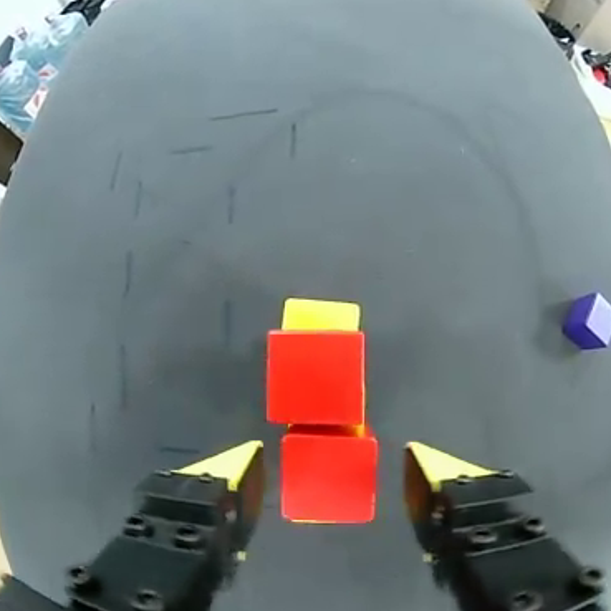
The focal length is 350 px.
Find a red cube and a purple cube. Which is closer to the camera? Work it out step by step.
Red cube: at (313, 378), depth ≈ 10.6 cm
Purple cube: at (590, 323), depth ≈ 19.9 cm
Compare the depths: 10.6 < 19.9
Closer: red cube
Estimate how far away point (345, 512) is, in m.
0.124
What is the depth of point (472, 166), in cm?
25.0
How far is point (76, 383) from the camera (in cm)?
21.8
